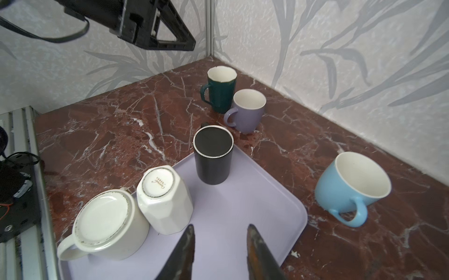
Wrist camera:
Before grasping the black mug located at (212, 138), does the gripper need to go left?
yes
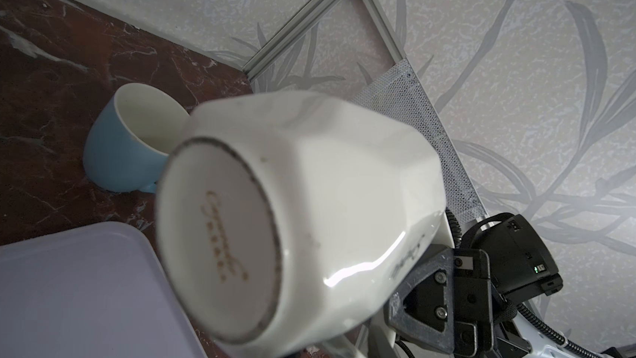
Before grasping the blue mug located at (132, 139), does the gripper need to go left?
yes
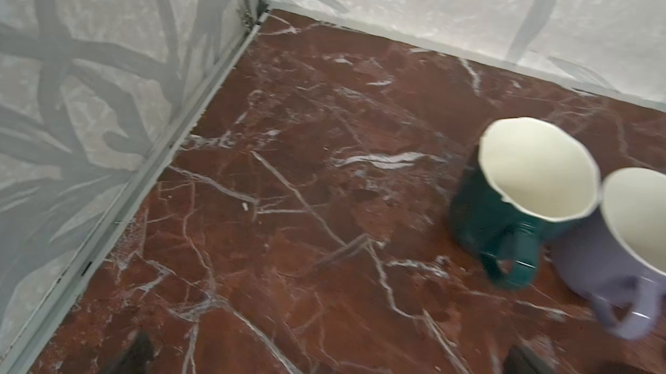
Before grasping the lilac mug located at (650, 246), does the gripper need to go left?
no
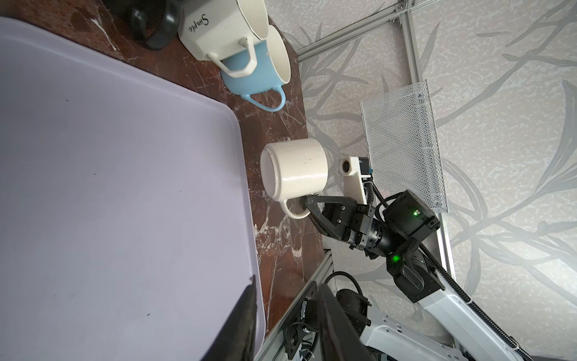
Before grasping the black mug located at (145, 14), does the gripper need to go left?
yes
